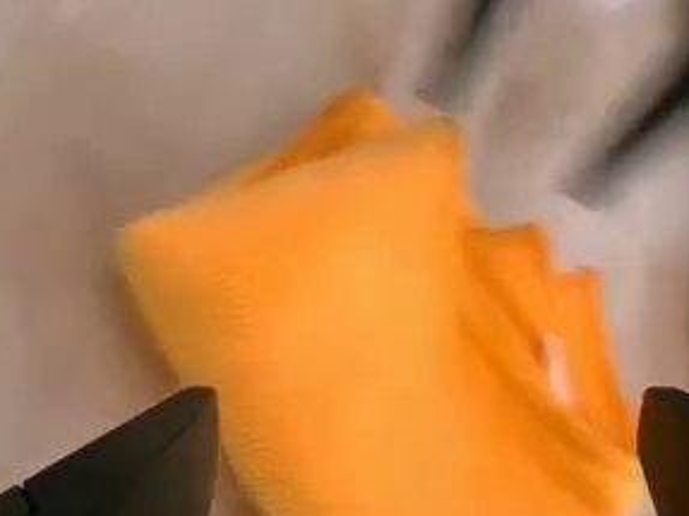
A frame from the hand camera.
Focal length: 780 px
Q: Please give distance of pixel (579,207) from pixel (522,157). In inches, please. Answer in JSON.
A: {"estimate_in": 1.3}
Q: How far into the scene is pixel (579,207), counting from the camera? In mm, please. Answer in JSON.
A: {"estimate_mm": 307}
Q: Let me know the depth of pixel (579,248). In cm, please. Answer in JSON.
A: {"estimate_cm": 29.7}
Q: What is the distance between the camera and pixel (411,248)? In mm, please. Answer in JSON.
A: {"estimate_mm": 189}
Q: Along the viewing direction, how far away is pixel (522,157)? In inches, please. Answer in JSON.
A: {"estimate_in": 11.6}
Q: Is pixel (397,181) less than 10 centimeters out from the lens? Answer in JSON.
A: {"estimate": false}
